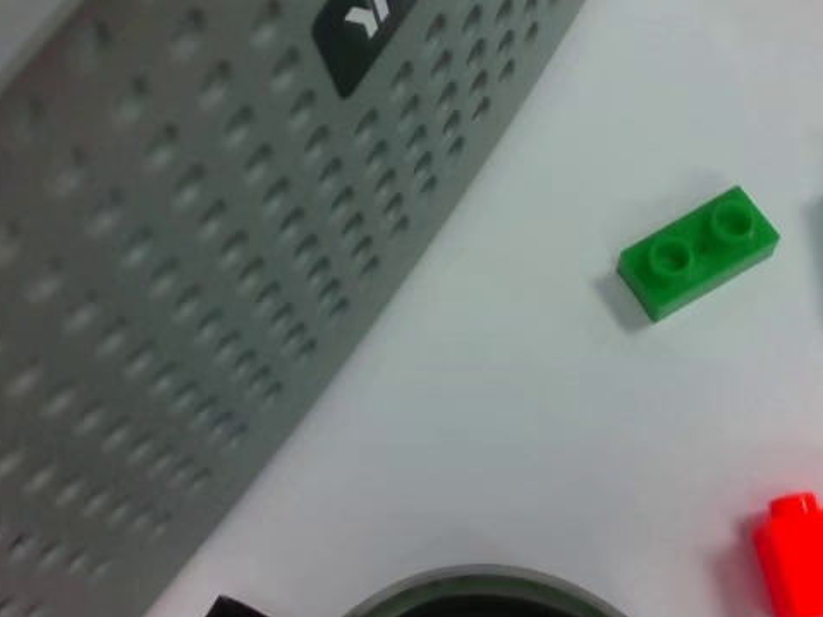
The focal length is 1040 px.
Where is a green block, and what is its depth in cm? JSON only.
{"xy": [725, 236], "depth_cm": 22.8}
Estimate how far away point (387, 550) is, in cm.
22.3
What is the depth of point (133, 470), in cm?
16.7
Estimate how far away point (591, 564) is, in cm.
21.8
